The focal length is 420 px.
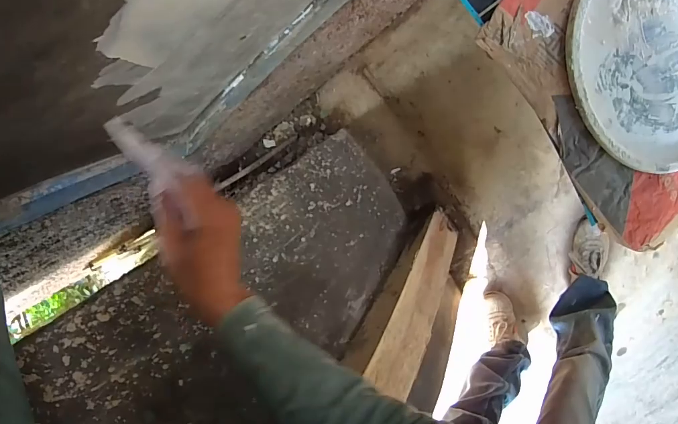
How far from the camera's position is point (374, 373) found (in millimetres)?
535

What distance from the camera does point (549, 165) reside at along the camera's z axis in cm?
89.1

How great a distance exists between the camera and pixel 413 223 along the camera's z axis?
38.55 inches

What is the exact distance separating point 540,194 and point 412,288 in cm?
45.1

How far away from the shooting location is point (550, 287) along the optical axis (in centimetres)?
98.5

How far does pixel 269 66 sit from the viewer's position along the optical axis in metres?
0.527

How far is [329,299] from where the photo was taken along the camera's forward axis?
664 mm

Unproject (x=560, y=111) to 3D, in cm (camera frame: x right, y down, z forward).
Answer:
(31.1, -12.3, 50.1)

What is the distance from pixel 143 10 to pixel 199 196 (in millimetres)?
161

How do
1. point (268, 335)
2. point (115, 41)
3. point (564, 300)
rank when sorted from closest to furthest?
point (115, 41)
point (268, 335)
point (564, 300)

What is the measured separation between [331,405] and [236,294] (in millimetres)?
132

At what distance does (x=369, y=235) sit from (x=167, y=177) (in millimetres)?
557

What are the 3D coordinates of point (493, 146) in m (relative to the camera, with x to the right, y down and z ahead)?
(0.365, -0.141, 0.914)

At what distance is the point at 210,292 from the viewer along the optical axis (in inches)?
13.65

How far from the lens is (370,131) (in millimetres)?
1004

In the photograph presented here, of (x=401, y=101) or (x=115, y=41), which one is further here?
(x=401, y=101)

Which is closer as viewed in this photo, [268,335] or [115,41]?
[115,41]

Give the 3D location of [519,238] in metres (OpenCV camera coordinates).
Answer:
(0.457, 0.075, 0.974)

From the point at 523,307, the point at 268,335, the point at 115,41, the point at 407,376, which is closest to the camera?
the point at 115,41

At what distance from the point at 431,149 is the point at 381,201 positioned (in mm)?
175

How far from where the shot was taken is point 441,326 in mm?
888

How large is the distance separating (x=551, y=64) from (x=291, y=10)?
13.82 inches
